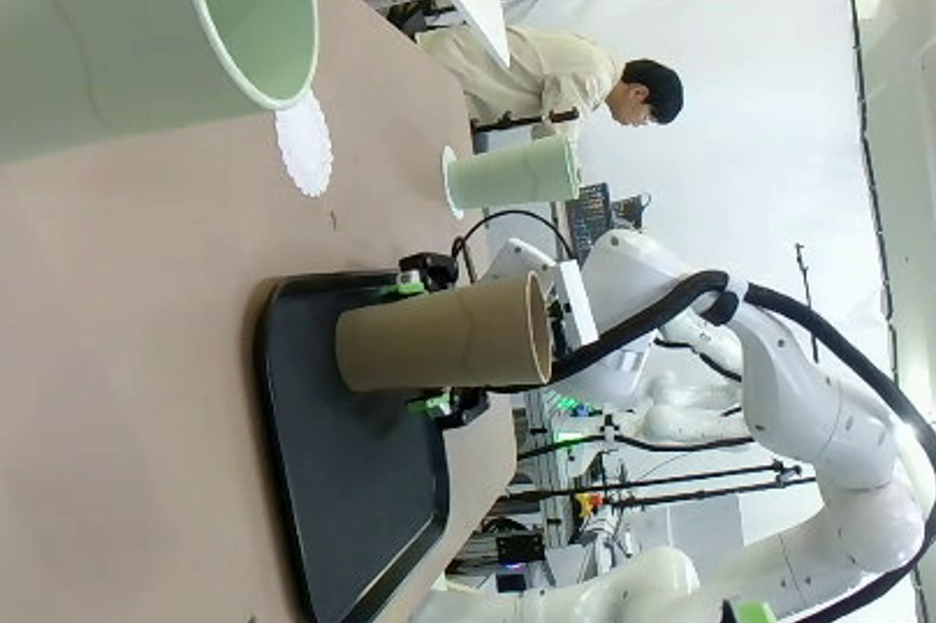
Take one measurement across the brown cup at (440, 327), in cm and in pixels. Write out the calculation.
Actual size ~ 6.9 cm
Endpoints: (435, 293), (449, 385)
Size in pixels = sqrt((449 - 435)**2 + (385 - 293)**2) = 93 px
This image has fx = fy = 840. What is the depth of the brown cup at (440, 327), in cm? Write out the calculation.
Depth = focal length * actual size / size in pixels = 840 * 6.9 / 93 = 62.3 cm
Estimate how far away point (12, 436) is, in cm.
30.3
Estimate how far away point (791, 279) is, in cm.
364.0
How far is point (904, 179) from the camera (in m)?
3.900
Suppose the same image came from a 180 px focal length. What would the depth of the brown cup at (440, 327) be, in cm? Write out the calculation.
Depth = focal length * actual size / size in pixels = 180 * 6.9 / 93 = 13.4 cm
